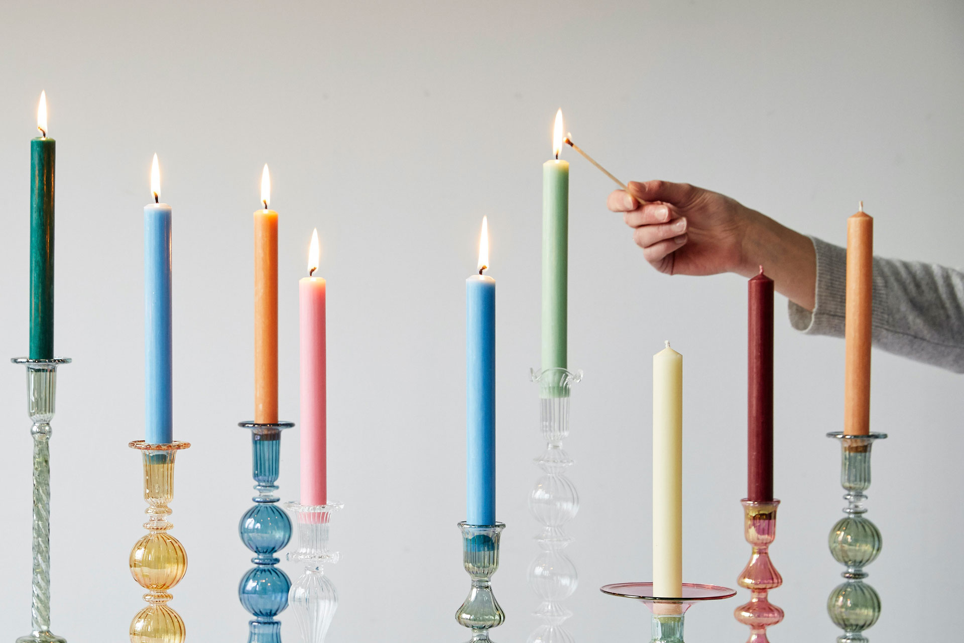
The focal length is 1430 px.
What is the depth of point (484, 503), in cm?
109.4
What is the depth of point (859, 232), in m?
1.12
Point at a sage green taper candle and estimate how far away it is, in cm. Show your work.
Position in the image: (555, 258)
Edge pixels: (554, 395), (559, 110)
Apparent span = √((559 − 554)² + (395 − 110)²) = 285 px
Real span ≈ 22.7 cm
Depth = focal length × real span ÷ apparent span = 1430 × 22.7 ÷ 285 = 113.9 cm
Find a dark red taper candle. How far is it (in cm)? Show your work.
Position in the image: (759, 390)
Edge pixels: (758, 501), (761, 266)
Apparent span = √((761 − 758)² + (501 − 266)²) = 235 px
Real span ≈ 17.7 cm
Depth = focal length × real span ÷ apparent span = 1430 × 17.7 ÷ 235 = 107.7 cm
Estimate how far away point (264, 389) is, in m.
1.15
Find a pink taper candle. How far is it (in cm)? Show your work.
Position in the image: (313, 383)
Edge pixels: (312, 234), (313, 504)
Apparent span = √((313 − 312)² + (504 − 234)²) = 270 px
Real span ≈ 21.6 cm
Depth = focal length × real span ÷ apparent span = 1430 × 21.6 ÷ 270 = 114.4 cm
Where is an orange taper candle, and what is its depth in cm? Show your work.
Position in the image: (266, 309)
Edge pixels: (264, 423), (266, 165)
Apparent span = √((266 − 264)² + (423 − 165)²) = 258 px
Real span ≈ 20.9 cm
Depth = focal length × real span ÷ apparent span = 1430 × 20.9 ÷ 258 = 115.8 cm
